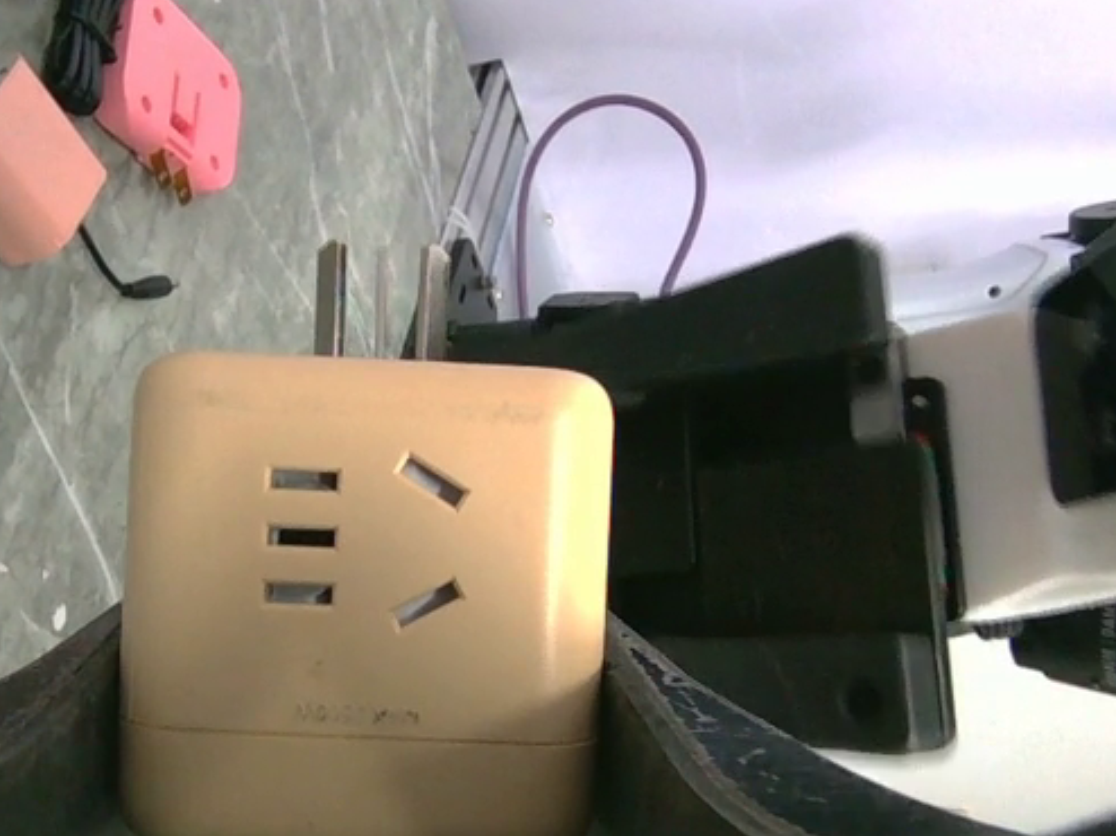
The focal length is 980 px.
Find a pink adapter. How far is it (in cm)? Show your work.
Pixel: (175, 102)
Endpoints: (116, 42), (236, 162)
Size in the image = sqrt((236 - 116)^2 + (162 - 42)^2) = 170 px
Actual size: about 6.4 cm
Distance = focal length * actual size / size in the image = 980 * 6.4 / 170 = 36.9 cm
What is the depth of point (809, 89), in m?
0.700
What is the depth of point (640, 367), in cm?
19.8
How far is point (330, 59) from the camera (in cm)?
49.6
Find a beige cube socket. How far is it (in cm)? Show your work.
Pixel: (367, 525)
Endpoints: (127, 598), (603, 619)
Size in the image = sqrt((603 - 127)^2 + (619 - 598)^2) = 476 px
Actual size: about 5.5 cm
Distance = focal length * actual size / size in the image = 980 * 5.5 / 476 = 11.3 cm
